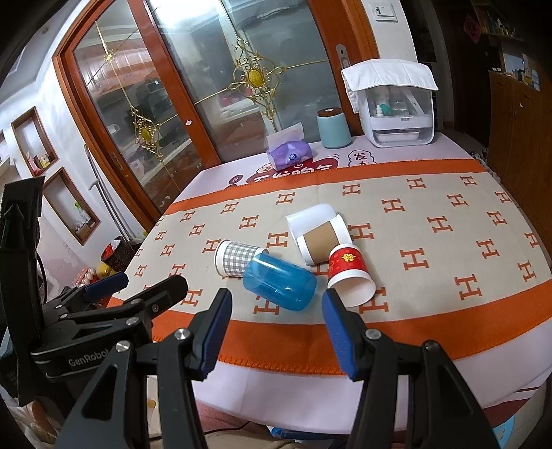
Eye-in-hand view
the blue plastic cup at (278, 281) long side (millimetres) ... 111
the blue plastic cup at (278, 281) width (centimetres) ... 6.5
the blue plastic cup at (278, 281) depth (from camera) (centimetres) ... 30.4
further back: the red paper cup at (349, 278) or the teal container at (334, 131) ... teal container
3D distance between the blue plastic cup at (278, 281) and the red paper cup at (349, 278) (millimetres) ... 103
